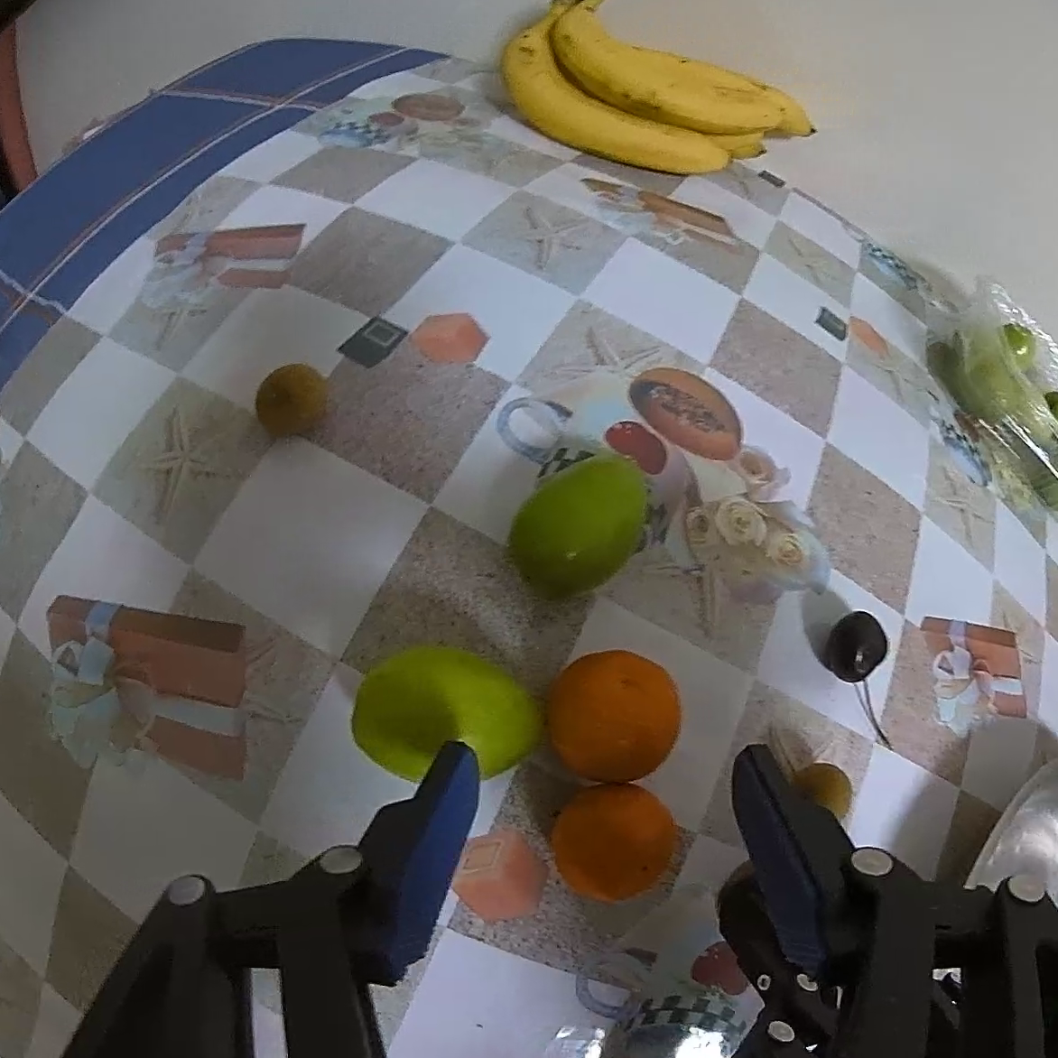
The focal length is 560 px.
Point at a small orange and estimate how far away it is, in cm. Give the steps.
Position in the image: (613, 710)
Endpoints: (547, 716), (680, 716)
Apparent size = 680 - 547 = 133 px
Real size ≈ 3.9 cm
Depth = focal length * real size / apparent size = 560 * 3.9 / 133 = 16.4 cm
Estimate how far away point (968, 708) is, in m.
0.234
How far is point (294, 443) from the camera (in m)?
0.177
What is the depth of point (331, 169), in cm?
21.3
